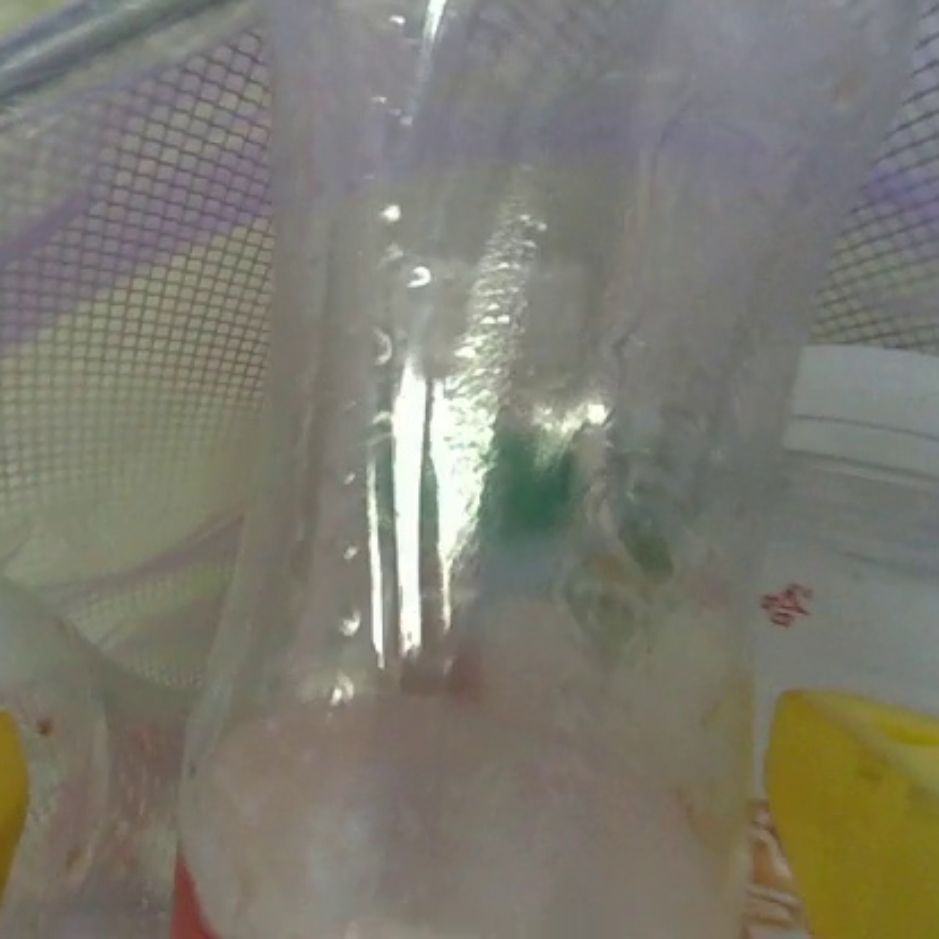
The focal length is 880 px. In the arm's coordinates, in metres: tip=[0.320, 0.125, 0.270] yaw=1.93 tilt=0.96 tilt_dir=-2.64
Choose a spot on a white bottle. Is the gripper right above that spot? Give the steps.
White bottle: at (892, 496)
Spot straight below the gripper: (543, 843)
Offset right in the image: about 0.071 m
Offset up in the image: about 0.038 m
Image right, in the arm's axes = (cos(yaw), sin(yaw)) = (cos(1.93), sin(1.93)) = (-0.352, 0.936)
Image up, in the arm's axes = (-sin(yaw), cos(yaw)) = (-0.936, -0.352)
Move = offset right * image right + offset up * image up = 0.071 * (-0.352, 0.936) + 0.038 * (-0.936, -0.352) = (-0.061, 0.053) m
New position = tip + move = (0.320, 0.125) + (-0.061, 0.053) = (0.259, 0.178) m
Distance to move = sqrt((-0.061)^2 + 0.053^2) = 0.081 m
Lined up (within 0.02 m)? 0.081 >= 0.02, so no
